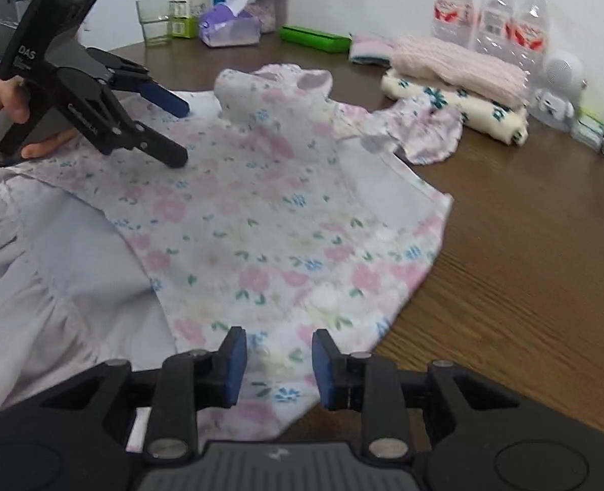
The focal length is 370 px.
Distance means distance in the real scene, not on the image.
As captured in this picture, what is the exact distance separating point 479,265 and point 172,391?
0.218 m

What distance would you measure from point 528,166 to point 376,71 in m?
0.315

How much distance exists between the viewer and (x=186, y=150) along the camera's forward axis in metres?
0.288

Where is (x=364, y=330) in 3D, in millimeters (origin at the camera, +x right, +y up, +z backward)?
(31, -42, -182)

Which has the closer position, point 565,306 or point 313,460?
point 313,460

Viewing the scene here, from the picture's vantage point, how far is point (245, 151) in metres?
0.316

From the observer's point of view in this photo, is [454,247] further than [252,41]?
No

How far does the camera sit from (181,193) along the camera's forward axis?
10.32 inches

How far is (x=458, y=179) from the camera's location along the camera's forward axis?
0.316 metres

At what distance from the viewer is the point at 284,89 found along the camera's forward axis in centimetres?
29.9

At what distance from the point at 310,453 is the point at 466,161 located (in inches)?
14.02

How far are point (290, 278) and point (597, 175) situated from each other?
0.462 meters

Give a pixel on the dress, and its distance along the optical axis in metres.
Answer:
[280, 238], 0.233 metres

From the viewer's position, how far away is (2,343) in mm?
142

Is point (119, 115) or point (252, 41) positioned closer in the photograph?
point (119, 115)

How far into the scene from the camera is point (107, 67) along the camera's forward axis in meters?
0.287

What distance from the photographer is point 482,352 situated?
0.598 ft

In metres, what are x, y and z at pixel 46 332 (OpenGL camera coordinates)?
(-0.130, -0.044, -0.157)
